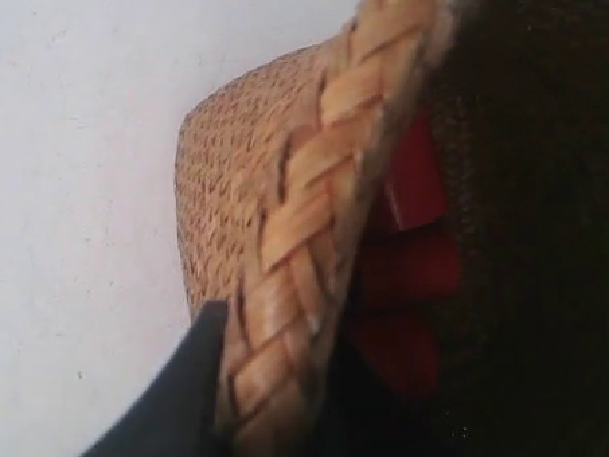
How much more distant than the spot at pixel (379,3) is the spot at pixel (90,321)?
0.220 m
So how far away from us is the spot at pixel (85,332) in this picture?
0.305 m
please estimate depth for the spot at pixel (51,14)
0.285 m
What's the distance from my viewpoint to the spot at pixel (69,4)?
0.288 m
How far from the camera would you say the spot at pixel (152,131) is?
0.310 m
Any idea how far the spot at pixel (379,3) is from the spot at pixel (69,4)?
0.244 m
